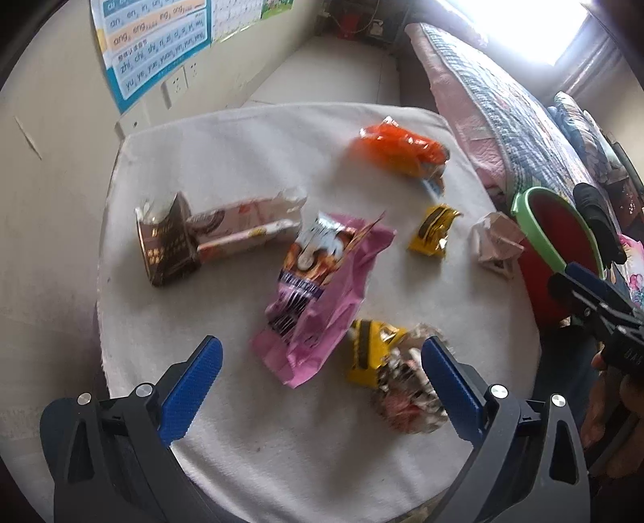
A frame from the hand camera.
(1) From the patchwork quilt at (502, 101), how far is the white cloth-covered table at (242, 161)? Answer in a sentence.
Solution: The real-world distance between the patchwork quilt at (502, 101) and the white cloth-covered table at (242, 161) is approximately 808 millimeters.
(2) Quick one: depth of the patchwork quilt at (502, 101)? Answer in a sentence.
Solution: The range from the camera to the patchwork quilt at (502, 101) is 478 millimeters.
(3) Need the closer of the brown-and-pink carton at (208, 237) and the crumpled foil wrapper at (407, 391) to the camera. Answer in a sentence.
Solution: Between the brown-and-pink carton at (208, 237) and the crumpled foil wrapper at (407, 391), the one more in the foreground is the crumpled foil wrapper.
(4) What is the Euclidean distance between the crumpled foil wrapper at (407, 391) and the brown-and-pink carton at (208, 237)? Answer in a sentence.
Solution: The crumpled foil wrapper at (407, 391) and the brown-and-pink carton at (208, 237) are 198 millimeters apart.
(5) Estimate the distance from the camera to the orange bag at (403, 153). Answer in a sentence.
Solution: The distance between the lens and the orange bag at (403, 153) is 260 millimeters.
